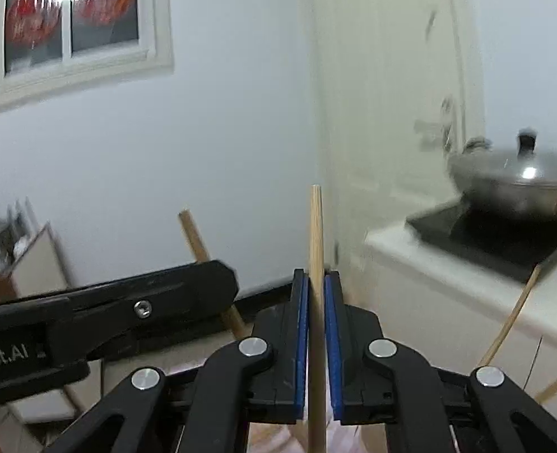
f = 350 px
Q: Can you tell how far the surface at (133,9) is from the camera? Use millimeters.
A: Close to 1300 mm.
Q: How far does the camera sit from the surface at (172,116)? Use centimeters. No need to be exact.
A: Looks like 145 cm.
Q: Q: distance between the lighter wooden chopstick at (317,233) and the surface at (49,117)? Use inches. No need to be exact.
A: approx 63 in
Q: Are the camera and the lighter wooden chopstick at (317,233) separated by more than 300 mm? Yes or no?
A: no
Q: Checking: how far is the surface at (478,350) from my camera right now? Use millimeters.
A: 436 mm.
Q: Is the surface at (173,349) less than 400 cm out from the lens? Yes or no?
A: yes
